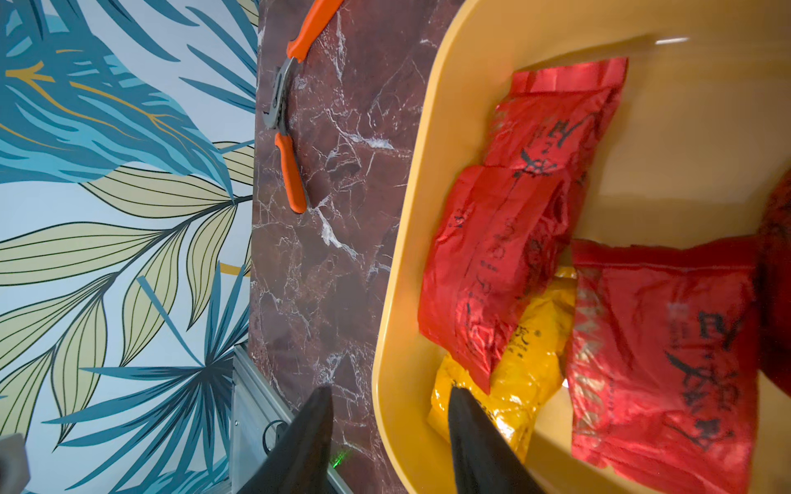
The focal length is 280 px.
**What's the along-axis gap between the gripper tips and the red sachet at pixel (491, 257) (cm)? Number only.**
4.7

**Give the two-axis move, ignoring depth, that centers the gripper on the red sachet at pixel (491, 257). Measure in cm.**
4.5 right, then 2.7 up

**Please find the distance between the yellow sachet at pixel (527, 368) and the gripper's fingertips. Measure in cm. Number only.**
7.9

